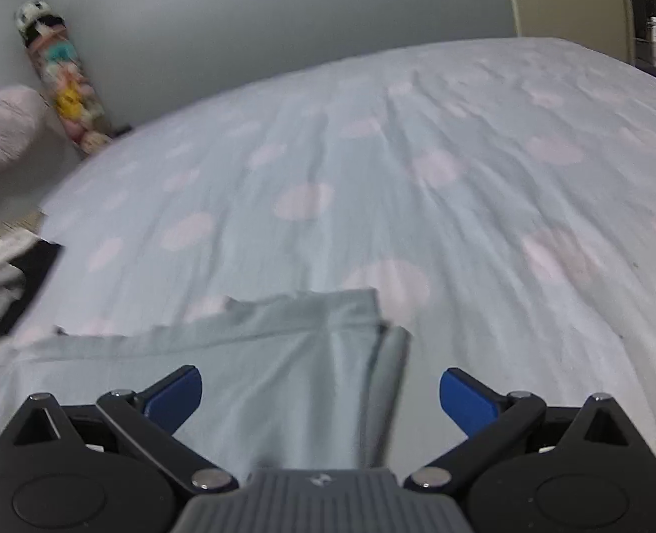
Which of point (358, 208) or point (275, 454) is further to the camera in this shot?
point (358, 208)

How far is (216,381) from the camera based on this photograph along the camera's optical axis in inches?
9.72

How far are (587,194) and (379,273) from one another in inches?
8.83

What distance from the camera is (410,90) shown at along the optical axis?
0.629 metres

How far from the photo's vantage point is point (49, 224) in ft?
2.266

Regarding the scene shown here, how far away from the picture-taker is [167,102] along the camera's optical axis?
1848 millimetres

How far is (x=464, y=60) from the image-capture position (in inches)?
29.47

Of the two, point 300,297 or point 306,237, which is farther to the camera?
point 306,237

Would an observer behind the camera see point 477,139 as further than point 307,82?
No

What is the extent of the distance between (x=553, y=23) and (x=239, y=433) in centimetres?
202.3

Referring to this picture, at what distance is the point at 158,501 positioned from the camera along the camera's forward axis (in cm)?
4.6

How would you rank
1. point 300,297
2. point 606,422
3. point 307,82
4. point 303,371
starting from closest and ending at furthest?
point 606,422, point 303,371, point 300,297, point 307,82

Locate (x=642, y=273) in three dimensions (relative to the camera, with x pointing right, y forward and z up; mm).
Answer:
(241, 212, -2)

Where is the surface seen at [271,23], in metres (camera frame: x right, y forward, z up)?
(-0.271, 1.562, 1.210)

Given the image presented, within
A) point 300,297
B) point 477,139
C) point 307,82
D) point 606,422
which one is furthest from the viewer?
point 307,82

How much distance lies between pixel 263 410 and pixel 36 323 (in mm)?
398

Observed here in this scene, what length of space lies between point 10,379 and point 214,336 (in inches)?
11.78

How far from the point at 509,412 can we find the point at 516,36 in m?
2.004

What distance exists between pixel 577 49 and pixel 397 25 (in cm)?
98.6

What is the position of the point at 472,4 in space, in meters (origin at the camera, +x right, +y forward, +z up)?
(0.690, 1.365, 1.260)

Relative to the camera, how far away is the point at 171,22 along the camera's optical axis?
5.080ft

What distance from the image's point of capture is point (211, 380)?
24.8 cm

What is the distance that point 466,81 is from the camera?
61.0 centimetres
